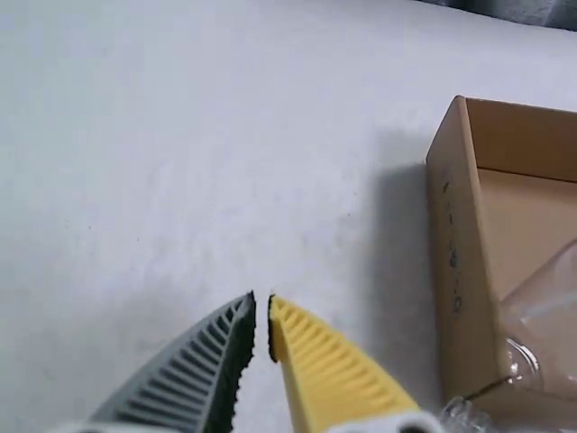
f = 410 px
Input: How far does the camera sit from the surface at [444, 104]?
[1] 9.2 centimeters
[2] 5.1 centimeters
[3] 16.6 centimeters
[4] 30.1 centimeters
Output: 4
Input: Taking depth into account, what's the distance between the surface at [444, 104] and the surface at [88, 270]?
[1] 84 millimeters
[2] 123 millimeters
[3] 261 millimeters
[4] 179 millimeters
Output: 3
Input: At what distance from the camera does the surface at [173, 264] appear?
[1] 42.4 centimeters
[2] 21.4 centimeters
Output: 2
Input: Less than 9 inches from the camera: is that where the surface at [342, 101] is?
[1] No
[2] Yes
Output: 1
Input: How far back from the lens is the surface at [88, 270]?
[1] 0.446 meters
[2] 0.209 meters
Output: 2
